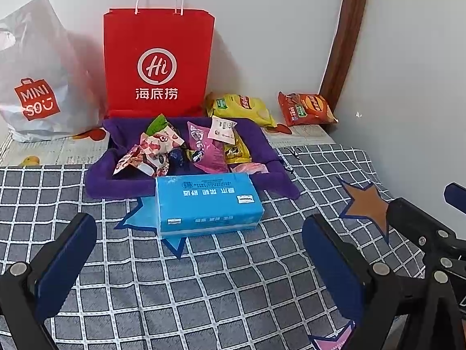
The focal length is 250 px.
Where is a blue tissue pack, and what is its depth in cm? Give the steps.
Location: (202, 204)
Endpoints: (157, 207), (260, 201)
Size in the image = sqrt((260 - 157)**2 + (207 - 201)**2) = 103 px
Physical size ~ 15.4 cm
Depth = focal length * physical size / size in the image = 250 * 15.4 / 103 = 37.4 cm
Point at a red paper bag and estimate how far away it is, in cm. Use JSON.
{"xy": [157, 51], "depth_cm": 49.8}
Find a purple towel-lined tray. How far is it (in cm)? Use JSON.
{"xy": [130, 184], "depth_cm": 39.9}
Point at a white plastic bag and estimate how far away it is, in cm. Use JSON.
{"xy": [37, 82], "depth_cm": 42.2}
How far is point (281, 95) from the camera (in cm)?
74.0
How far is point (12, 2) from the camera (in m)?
0.412
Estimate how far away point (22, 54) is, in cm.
36.2
